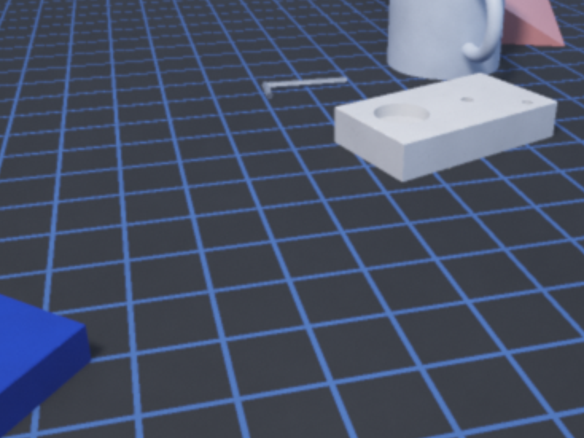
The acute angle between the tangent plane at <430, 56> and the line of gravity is 0 degrees.
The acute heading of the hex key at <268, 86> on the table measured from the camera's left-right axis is 9 degrees.
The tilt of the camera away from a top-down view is 61 degrees.
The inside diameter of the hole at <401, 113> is 30 mm.
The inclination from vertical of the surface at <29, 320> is 90 degrees.
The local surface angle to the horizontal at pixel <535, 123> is 90 degrees.
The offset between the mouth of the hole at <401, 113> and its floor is 7 mm.
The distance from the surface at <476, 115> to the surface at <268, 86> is 152 mm.
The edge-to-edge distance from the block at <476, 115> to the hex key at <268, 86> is 77 mm.
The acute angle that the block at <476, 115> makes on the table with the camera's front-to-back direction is 60 degrees.
